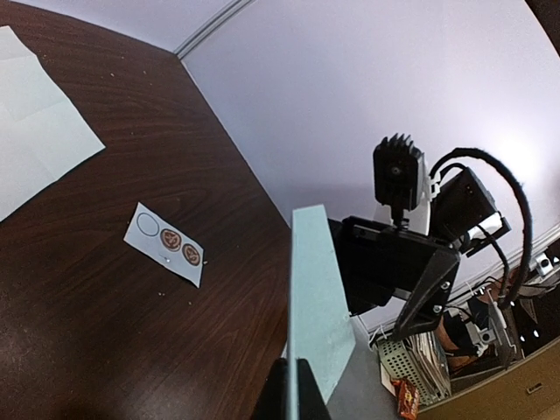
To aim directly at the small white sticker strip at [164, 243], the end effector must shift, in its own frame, down.
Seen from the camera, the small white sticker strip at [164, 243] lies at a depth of 338 mm.
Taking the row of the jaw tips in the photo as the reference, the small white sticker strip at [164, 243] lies above it.
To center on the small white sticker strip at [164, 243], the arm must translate left.
